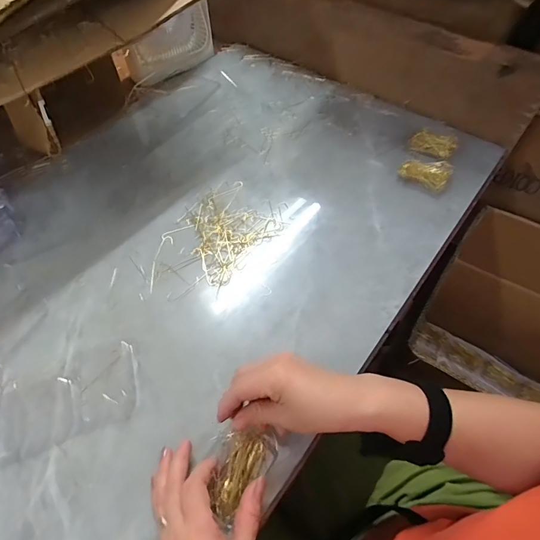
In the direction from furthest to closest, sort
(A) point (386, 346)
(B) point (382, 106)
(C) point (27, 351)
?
(B) point (382, 106), (A) point (386, 346), (C) point (27, 351)

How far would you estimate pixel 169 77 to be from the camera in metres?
0.790

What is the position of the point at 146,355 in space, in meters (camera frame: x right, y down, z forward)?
(-0.143, 0.099, 0.443)

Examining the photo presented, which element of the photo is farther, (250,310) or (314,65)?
(314,65)

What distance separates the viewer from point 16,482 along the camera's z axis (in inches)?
14.76

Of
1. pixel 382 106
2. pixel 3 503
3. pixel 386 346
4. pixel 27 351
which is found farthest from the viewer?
pixel 382 106

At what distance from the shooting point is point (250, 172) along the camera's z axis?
618 millimetres

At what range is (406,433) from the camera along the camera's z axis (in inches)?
13.18

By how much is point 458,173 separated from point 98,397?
1.944 feet

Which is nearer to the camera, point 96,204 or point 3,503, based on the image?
point 3,503

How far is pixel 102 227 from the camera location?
549 millimetres

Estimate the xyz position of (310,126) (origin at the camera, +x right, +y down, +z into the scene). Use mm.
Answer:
(75, -264, 696)

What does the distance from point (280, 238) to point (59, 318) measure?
0.302 m

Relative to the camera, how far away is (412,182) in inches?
23.24

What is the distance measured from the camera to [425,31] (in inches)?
24.09

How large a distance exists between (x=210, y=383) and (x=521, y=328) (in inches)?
29.06

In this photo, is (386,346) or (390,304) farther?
(386,346)

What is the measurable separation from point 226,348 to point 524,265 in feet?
1.970

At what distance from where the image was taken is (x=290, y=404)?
333 millimetres

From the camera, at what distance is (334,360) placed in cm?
44.2

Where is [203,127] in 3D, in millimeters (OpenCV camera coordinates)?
(-120, -255, 678)

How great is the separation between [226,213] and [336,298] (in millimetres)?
206

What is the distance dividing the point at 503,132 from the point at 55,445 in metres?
0.796
